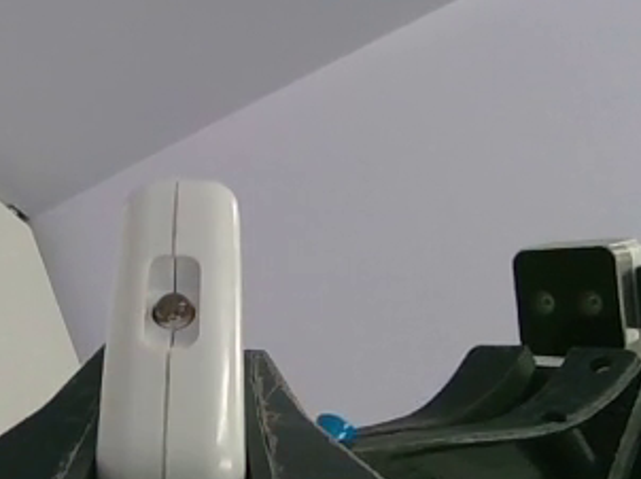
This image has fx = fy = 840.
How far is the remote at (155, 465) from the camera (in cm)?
8.6
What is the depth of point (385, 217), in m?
0.94
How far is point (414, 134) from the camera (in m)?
0.96
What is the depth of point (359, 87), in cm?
100.2
